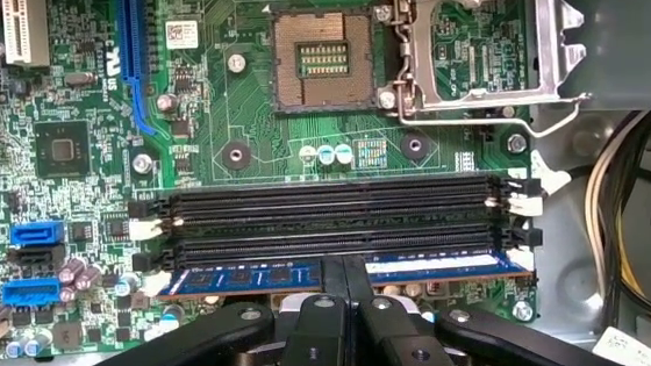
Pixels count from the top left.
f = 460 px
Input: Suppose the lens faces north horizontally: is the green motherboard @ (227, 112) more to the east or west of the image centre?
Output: west
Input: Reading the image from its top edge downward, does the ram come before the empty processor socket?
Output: no
